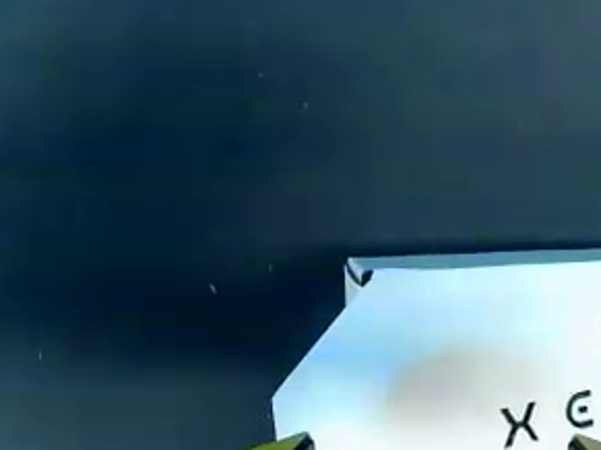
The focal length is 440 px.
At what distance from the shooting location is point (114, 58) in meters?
0.178

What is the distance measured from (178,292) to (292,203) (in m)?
0.063

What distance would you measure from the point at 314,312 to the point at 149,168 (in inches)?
3.79

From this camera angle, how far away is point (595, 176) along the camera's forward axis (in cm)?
18.0

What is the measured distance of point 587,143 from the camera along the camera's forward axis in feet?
0.585

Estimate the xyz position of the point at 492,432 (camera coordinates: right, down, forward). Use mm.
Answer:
(67, 76, 134)

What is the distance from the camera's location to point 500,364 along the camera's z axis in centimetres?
14.1

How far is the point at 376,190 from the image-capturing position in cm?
18.2

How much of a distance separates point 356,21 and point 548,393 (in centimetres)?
17.5

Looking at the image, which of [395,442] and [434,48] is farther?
[434,48]

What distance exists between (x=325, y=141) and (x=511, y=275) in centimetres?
9.2

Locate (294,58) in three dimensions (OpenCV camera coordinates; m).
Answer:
(-0.006, -0.070, 0.178)

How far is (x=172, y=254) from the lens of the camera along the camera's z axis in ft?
0.609

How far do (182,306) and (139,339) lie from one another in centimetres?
2.8

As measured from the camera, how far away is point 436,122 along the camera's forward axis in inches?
7.06

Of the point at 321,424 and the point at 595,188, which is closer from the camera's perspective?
the point at 321,424

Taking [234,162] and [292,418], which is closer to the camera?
[292,418]

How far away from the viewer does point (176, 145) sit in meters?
0.181

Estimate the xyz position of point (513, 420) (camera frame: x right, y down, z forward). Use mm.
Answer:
(76, 73, 136)

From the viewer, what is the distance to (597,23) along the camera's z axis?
172mm

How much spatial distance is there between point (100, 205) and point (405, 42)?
15.0 cm
